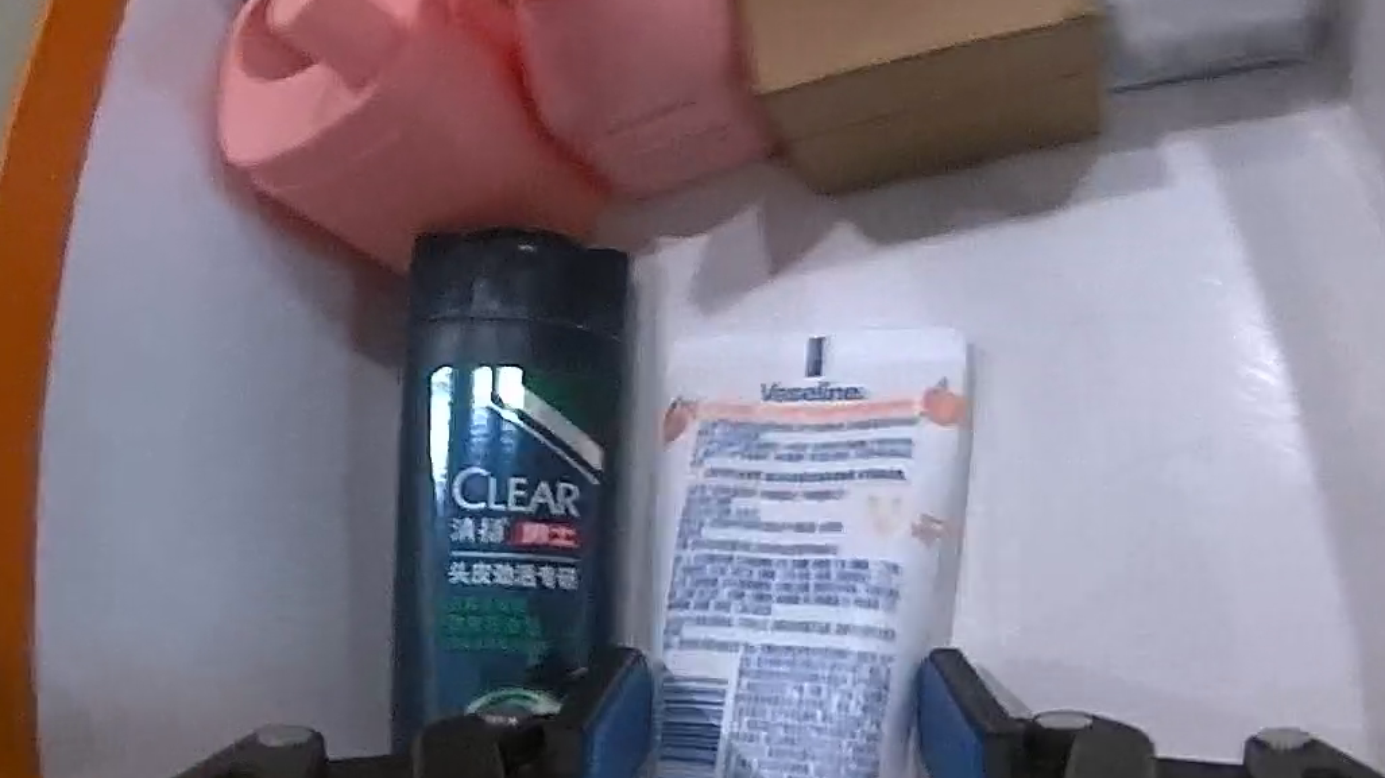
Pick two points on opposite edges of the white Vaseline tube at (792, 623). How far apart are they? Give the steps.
True span: about 5.1 cm
Edges: (655, 617), (946, 630)
Span in the image = sqrt((946 - 655)^2 + (630 - 617)^2) = 291 px
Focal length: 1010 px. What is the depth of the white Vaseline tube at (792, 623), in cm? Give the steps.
Depth = focal length * true span / span in the image = 1010 * 5.1 / 291 = 17.7 cm
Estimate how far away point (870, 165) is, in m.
0.180
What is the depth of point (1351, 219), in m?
0.161
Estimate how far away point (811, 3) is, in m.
0.152
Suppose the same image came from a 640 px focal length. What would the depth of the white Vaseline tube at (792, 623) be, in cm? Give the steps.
Depth = focal length * true span / span in the image = 640 * 5.1 / 291 = 11.2 cm
